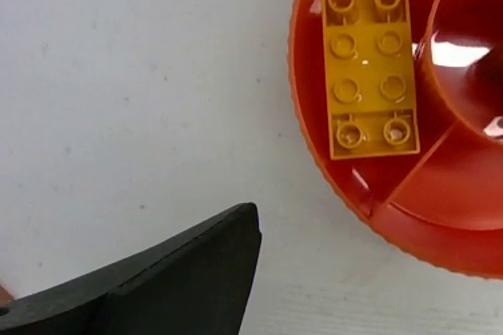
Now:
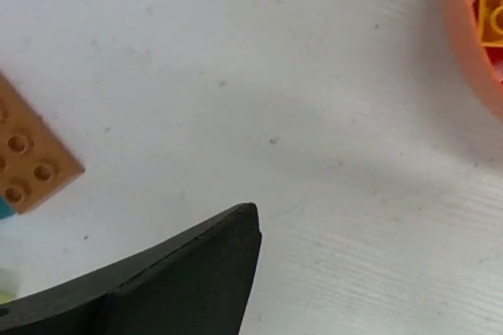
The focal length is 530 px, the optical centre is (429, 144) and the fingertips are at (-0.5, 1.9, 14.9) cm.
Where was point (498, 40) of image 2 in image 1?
[347, 153]
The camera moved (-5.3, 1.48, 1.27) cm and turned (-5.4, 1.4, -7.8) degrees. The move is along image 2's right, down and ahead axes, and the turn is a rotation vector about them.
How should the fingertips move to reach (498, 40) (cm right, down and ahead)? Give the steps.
In image 1: (347, 153)
Lens distortion: small
With the camera's turn undone = (347, 153) rotated by (5.4, -1.4, 7.8) degrees = (336, 91)
Disparity in x = 336 - 498 = -162 px
Pixels from centre = 336 - 429 = -93 px
Depth = (focal length × move right - pixels from centre × move ahead) / disparity = (530 × (-5.3) - (-93) × 1.27) / (-162) = (-2809 - (-118.11)) / (-162) = -2690.89 / (-162) = 16.6 cm
Right of the camera = (x - centre x) × depth / focal length = (498 - 429) × 16.6 / 530 = 2.2 cm
Down from the camera = (y - centre y) × depth / focal length = (40 - 144) × 16.6 / 530 = -3.3 cm
Offset = (right, down, depth) - fingertips = (2.2, -3.3, 16.6) - (-0.5, 1.9, 14.9) = (2.7, -5.2, 1.7) cm
If I closed now, would that point be between the fingertips? no
